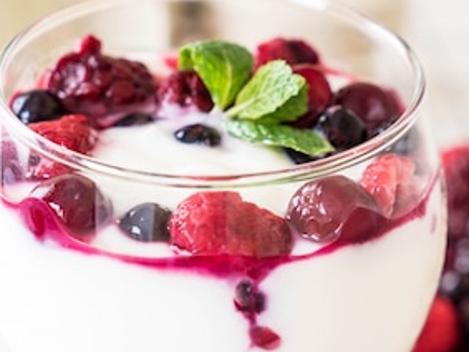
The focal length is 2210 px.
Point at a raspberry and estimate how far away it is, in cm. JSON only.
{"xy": [227, 226], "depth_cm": 39.4}
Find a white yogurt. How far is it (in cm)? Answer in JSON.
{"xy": [206, 344], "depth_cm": 40.4}
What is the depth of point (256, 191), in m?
0.398
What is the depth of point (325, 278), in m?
0.405
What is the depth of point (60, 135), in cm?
41.5
